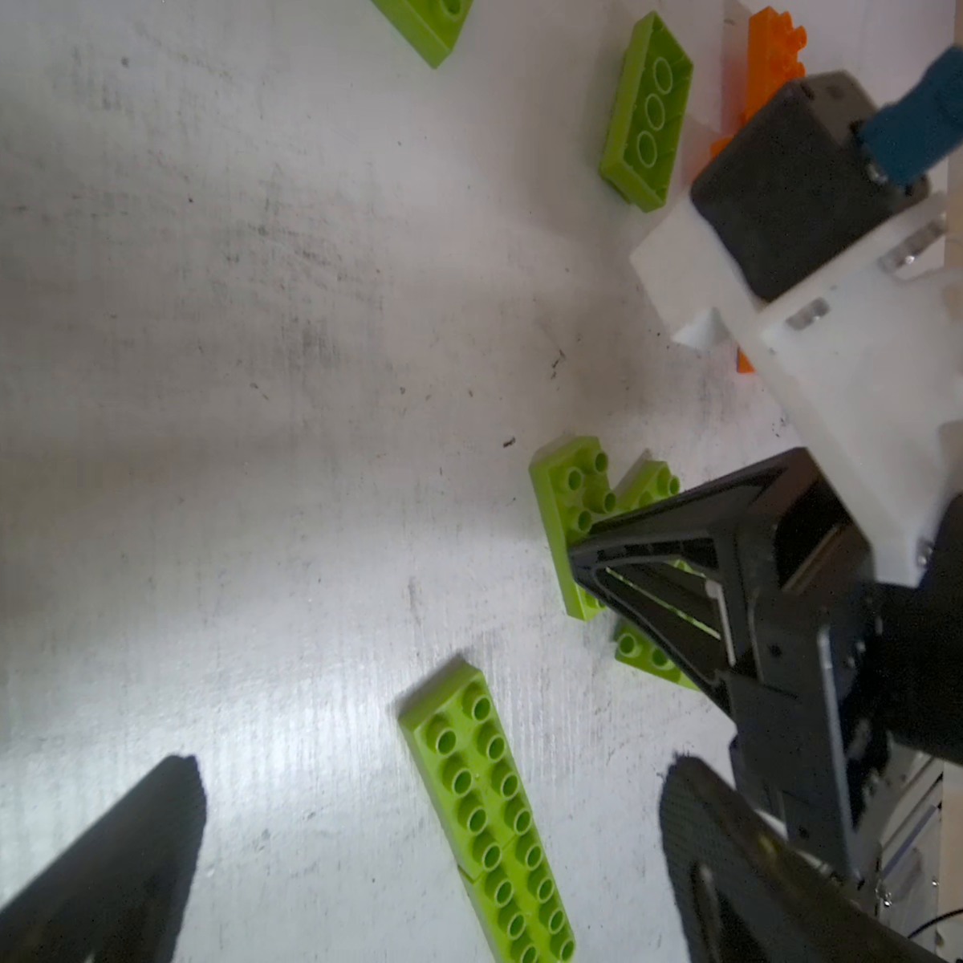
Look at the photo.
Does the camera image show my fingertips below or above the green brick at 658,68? Below.
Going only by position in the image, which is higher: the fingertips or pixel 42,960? The fingertips.
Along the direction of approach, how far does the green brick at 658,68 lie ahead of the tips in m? 0.210 m.
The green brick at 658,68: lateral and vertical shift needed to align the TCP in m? Right by 0.094 m / up by 0.131 m.
